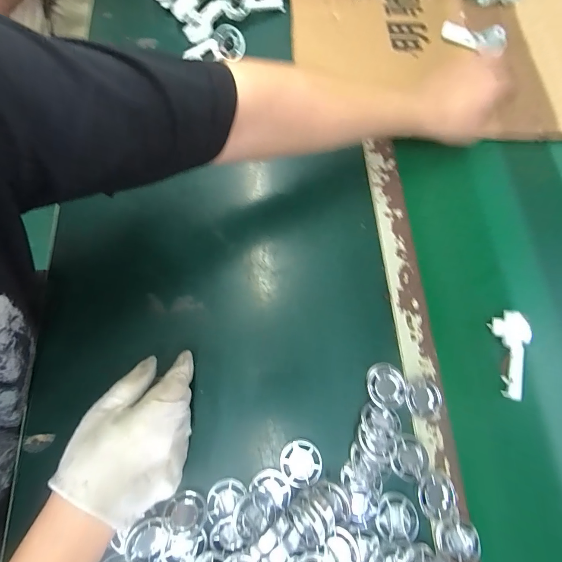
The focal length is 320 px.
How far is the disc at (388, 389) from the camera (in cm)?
33.2
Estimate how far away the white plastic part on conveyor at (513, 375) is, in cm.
35.0
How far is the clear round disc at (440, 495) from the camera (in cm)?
30.2
